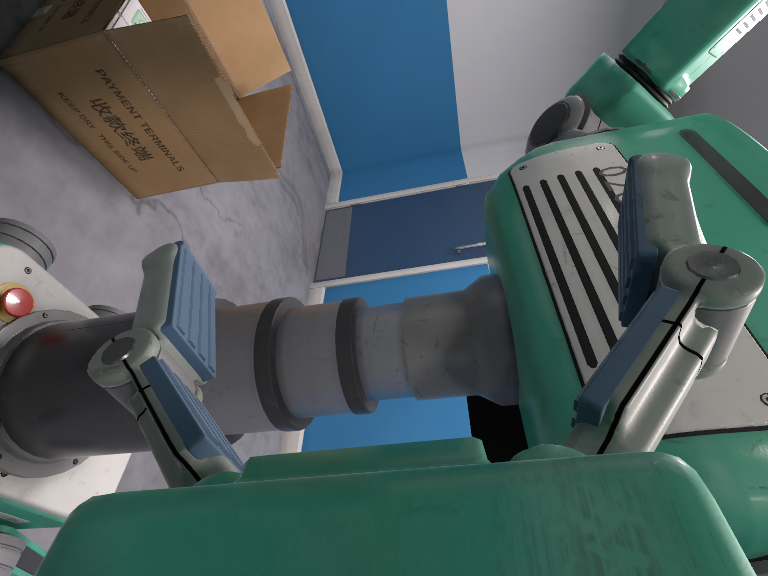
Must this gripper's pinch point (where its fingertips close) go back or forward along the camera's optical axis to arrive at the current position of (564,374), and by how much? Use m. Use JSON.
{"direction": "forward", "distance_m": 0.149}

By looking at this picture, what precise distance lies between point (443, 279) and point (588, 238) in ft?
6.921

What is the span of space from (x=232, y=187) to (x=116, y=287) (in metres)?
0.834

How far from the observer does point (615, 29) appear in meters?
2.739

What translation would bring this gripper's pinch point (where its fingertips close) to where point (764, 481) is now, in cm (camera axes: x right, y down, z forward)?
(18.8, 11.4, 8.3)

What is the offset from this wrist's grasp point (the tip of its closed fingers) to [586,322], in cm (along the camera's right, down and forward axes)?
(13.7, 4.1, 16.1)

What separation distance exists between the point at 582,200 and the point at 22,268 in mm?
616

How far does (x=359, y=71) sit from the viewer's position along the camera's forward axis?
9.667 ft

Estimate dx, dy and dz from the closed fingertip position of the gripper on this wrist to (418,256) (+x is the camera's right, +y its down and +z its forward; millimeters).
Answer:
(214, -182, 2492)

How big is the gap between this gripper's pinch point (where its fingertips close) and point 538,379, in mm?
205

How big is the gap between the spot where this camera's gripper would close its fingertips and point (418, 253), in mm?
2528

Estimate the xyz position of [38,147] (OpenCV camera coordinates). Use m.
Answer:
(-0.799, -0.325, 0.961)

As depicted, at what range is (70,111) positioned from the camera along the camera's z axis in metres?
0.995

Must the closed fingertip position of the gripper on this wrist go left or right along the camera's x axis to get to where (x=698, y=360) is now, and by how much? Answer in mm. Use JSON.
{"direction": "right", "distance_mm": 49}

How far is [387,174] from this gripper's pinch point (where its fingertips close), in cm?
335.2

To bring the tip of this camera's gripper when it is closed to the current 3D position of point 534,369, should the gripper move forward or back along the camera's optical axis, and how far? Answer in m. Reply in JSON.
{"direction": "forward", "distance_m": 0.165}

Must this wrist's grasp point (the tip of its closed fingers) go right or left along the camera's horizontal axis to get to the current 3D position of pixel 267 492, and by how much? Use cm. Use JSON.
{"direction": "left", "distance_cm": 1.6}

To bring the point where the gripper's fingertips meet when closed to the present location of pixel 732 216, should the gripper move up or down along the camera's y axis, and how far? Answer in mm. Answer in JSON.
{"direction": "up", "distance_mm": 38}

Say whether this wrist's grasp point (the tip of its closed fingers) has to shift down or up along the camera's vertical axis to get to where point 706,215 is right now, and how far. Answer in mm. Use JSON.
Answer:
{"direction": "up", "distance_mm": 40}

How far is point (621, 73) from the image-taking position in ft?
1.590
